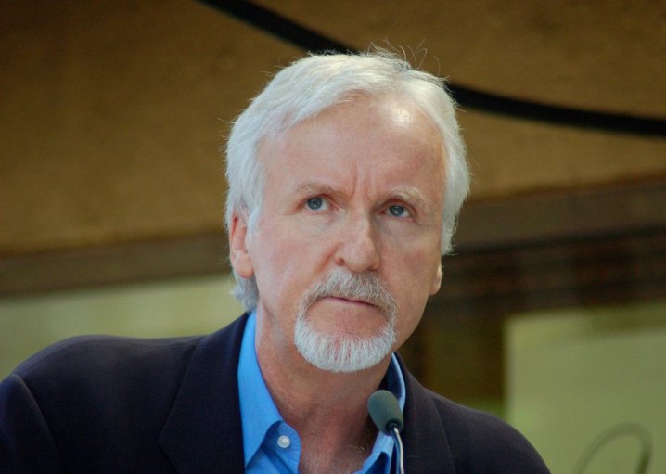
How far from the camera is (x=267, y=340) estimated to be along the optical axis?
491 cm

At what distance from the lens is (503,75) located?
9.30m

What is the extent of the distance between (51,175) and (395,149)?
563 cm

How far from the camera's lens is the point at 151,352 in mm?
4965

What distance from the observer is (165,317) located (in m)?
11.1

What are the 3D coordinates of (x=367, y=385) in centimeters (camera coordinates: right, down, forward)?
(6, 27, 490)

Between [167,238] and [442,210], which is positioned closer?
[442,210]

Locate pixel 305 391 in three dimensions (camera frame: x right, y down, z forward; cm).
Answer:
(-5, 28, 487)

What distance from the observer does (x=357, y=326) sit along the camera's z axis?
462 centimetres

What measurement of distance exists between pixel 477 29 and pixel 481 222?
1.13 meters

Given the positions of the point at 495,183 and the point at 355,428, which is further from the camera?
the point at 495,183

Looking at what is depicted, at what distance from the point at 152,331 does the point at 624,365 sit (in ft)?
6.62

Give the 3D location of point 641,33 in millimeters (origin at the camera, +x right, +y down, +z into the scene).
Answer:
(1025, -675, 8984)

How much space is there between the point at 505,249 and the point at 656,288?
604 mm

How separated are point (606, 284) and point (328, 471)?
5.70 meters

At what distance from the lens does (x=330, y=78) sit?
191 inches

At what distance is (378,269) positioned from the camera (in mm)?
4645

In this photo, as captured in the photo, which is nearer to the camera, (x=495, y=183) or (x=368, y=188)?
(x=368, y=188)

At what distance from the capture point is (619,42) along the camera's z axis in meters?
9.12

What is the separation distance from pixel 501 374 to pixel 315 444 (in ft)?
18.1

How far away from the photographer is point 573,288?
1049 centimetres
